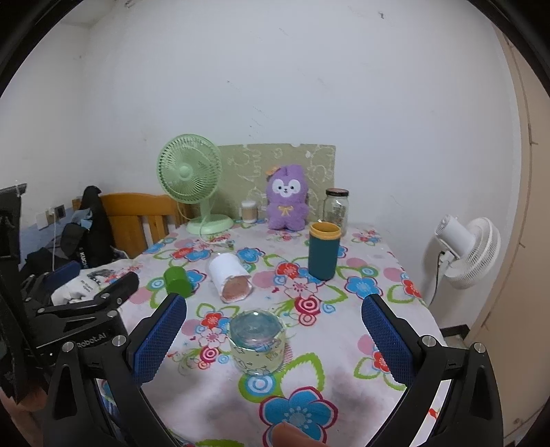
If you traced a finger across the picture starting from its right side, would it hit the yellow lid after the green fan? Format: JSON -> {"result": "no"}
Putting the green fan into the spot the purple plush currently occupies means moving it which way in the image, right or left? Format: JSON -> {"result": "right"}
